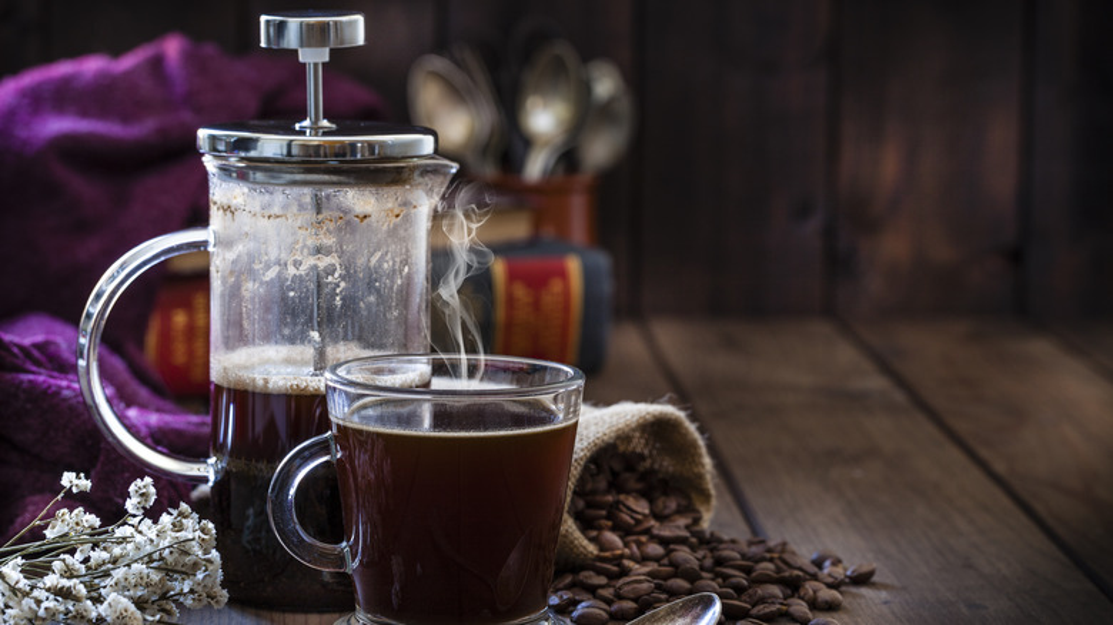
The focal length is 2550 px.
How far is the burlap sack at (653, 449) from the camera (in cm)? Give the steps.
Opposite edges: (585, 403), (583, 563)
True size parallel to the image plane ≈ 5.7 cm
Size in pixels = sqrt((585 - 583)^2 + (563 - 403)^2) = 160 px
Depth = focal length * true size / size in pixels = 2550 * 5.7 / 160 = 90.8 cm
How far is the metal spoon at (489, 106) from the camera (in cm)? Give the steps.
Opposite edges: (467, 44), (499, 173)
True size parallel to the image plane ≈ 7.2 cm
Size in pixels = sqrt((499 - 467)^2 + (173 - 44)^2) = 133 px
Depth = focal length * true size / size in pixels = 2550 * 7.2 / 133 = 138.0 cm
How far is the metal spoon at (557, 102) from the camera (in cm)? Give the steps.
Opposite edges: (550, 40), (550, 174)
True size parallel to the image plane ≈ 7.3 cm
Size in pixels = 174 - 40 = 134 px
Depth = focal length * true size / size in pixels = 2550 * 7.3 / 134 = 138.9 cm
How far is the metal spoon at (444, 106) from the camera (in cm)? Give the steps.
Opposite edges: (408, 74), (490, 165)
True size parallel to the image plane ≈ 6.6 cm
Size in pixels = sqrt((490 - 408)^2 + (165 - 74)^2) = 122 px
Depth = focal length * true size / size in pixels = 2550 * 6.6 / 122 = 138.0 cm
